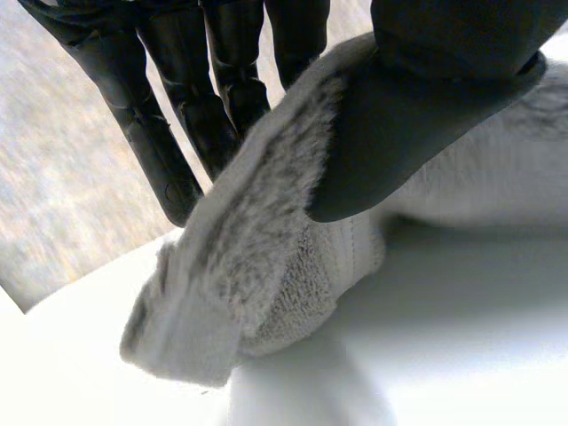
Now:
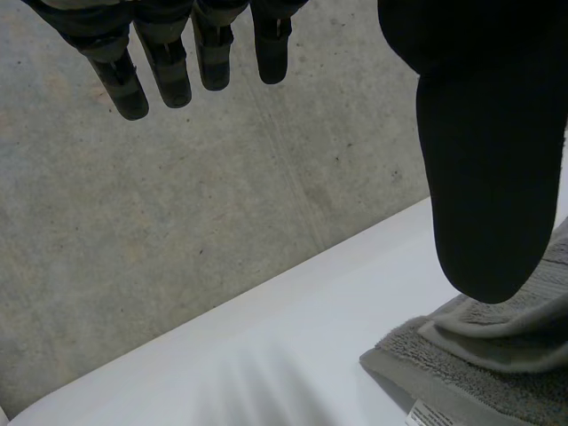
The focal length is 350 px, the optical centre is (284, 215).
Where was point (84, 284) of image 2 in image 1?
[79, 189]
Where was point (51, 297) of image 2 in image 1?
[47, 202]
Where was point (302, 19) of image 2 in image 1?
out of view
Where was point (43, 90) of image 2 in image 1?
out of view
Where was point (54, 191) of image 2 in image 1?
[33, 89]
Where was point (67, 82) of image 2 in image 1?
out of view
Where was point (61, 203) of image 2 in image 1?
[43, 103]
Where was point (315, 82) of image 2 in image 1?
out of view
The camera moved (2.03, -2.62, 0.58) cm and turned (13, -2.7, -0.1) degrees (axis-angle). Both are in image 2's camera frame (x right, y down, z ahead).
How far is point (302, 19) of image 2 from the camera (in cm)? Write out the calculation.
In image 1: out of view, so can't triangulate
Depth ≈ 66.1 cm
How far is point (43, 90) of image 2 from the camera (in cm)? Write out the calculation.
In image 1: out of view, so can't triangulate
Depth ≈ 53.8 cm
